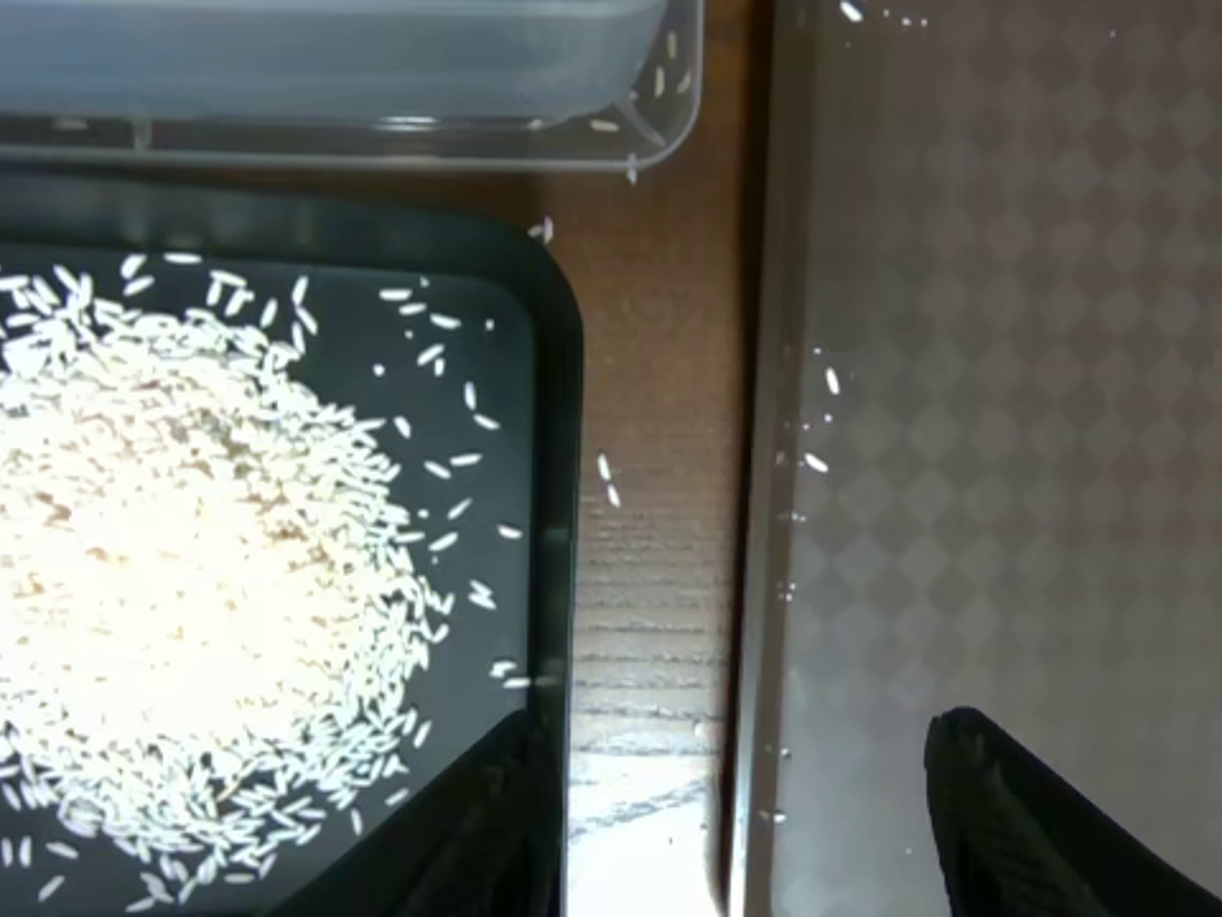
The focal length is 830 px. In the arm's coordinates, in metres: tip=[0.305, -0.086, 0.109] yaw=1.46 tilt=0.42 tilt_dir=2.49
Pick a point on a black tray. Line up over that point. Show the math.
Black tray: at (31, 220)
Spot straight below the gripper: (627, 544)
Gap right in the image ≈ -0.126 m
Gap up in the image ≈ 0.075 m
Image right, in the arm's axes = (cos(yaw), sin(yaw)) = (cos(1.46), sin(1.46)) = (0.111, 0.994)
Image up, in the arm's axes = (-sin(yaw), cos(yaw)) = (-0.994, 0.111)
Move = gap right × image right + gap up × image up = -0.126 × (0.111, 0.994) + 0.075 × (-0.994, 0.111) = (-0.089, -0.117) m
New position = tip + move = (0.305, -0.086) + (-0.089, -0.117) = (0.216, -0.203) m
Distance to move = √((-0.089)² + (-0.117)²) = 0.147 m
Lined up before the move (within 0.02 m)? 0.147 ≥ 0.02, so no
